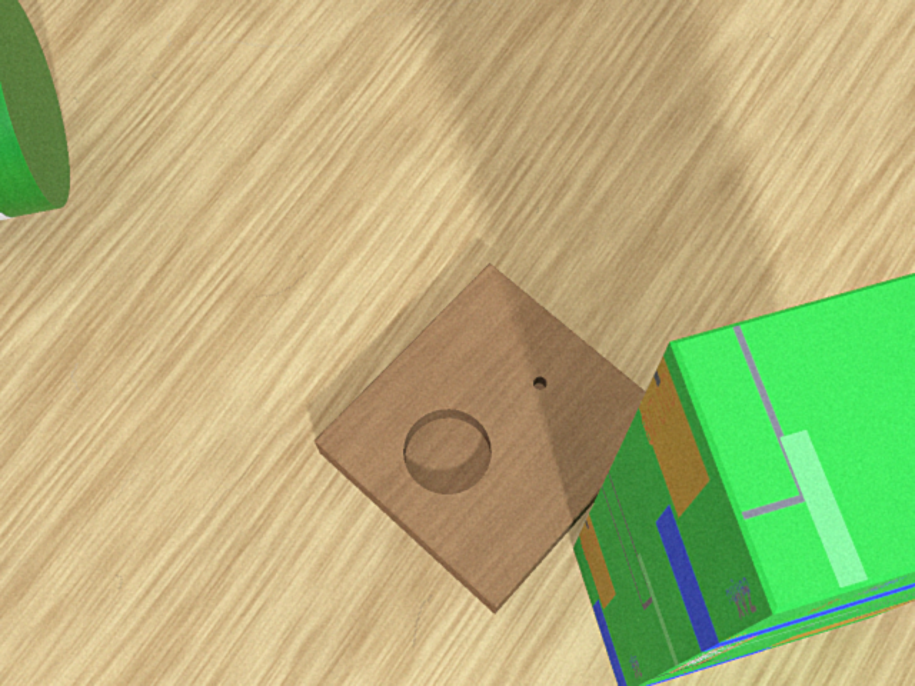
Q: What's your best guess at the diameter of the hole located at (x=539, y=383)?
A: roughly 0.4 centimeters
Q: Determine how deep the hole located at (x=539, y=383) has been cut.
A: roughly 0.7 centimeters
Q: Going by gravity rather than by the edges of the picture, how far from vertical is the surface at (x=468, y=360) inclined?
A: roughly 90 deg
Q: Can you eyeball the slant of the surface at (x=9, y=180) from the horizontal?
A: roughly 74 deg
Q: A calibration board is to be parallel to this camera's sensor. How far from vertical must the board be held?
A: roughly 70 deg
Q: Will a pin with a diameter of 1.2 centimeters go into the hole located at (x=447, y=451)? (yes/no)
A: yes
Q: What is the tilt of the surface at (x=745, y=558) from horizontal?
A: roughly 89 deg
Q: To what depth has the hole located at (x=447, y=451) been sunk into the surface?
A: roughly 1.0 centimeters
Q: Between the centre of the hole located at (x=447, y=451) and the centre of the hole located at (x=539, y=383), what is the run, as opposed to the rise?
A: roughly 3.5 centimeters
